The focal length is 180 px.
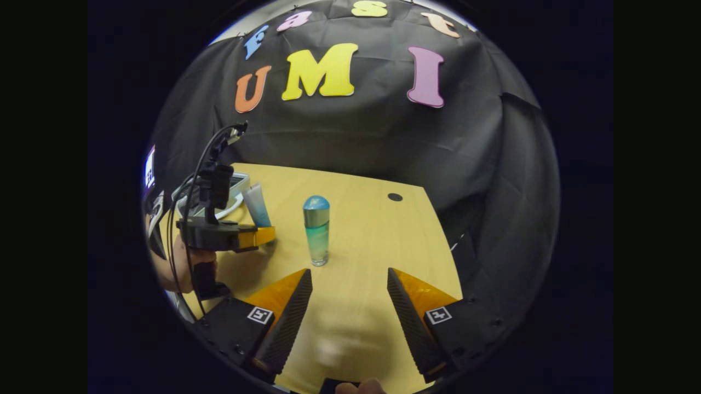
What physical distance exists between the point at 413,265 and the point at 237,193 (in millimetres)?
513

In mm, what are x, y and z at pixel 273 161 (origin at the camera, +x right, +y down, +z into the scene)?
(-385, -217, 775)

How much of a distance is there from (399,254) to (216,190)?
361 millimetres

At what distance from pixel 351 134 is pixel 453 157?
427 millimetres

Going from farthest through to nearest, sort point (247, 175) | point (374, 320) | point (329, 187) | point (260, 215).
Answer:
point (329, 187)
point (247, 175)
point (260, 215)
point (374, 320)

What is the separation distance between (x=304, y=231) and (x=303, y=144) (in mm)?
482

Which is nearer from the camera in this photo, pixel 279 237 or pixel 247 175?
pixel 279 237

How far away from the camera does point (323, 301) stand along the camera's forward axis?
0.242m

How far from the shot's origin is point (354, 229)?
41.6 cm

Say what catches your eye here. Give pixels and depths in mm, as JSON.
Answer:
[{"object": "worktop", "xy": [372, 240], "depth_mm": 385}, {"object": "bottle", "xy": [317, 230], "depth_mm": 255}, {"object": "tube", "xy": [256, 204], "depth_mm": 272}, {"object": "suitcase", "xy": [236, 189], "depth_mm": 434}]

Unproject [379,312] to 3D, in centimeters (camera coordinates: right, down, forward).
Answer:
(4.6, 20.9, 22.7)

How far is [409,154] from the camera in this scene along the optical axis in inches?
25.01

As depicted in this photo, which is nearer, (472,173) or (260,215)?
(260,215)

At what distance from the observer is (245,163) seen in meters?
0.799

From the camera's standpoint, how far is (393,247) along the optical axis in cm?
36.7

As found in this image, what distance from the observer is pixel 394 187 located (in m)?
0.628

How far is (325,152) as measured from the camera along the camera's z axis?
2.310 ft

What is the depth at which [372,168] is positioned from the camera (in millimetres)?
700
